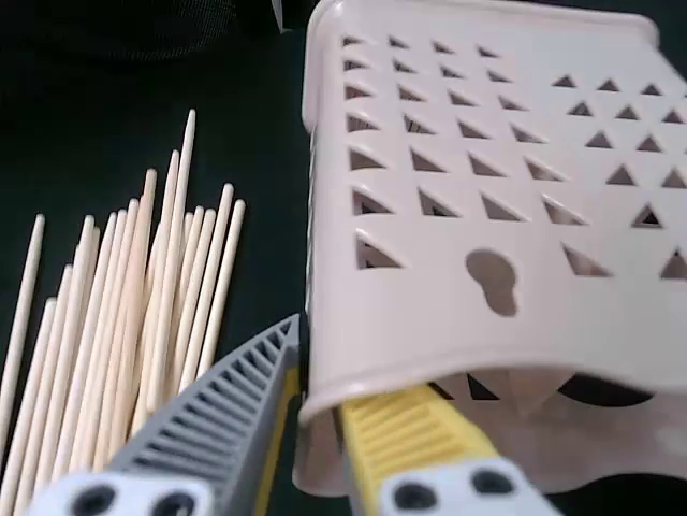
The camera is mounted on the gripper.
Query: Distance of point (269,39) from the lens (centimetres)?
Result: 35 centimetres.
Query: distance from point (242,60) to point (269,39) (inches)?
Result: 1 inch.
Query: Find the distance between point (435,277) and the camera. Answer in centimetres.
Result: 11 centimetres.
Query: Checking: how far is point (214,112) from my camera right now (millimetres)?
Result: 314 millimetres.
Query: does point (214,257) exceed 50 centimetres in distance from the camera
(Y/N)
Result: N.
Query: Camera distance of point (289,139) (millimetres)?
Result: 294 millimetres.
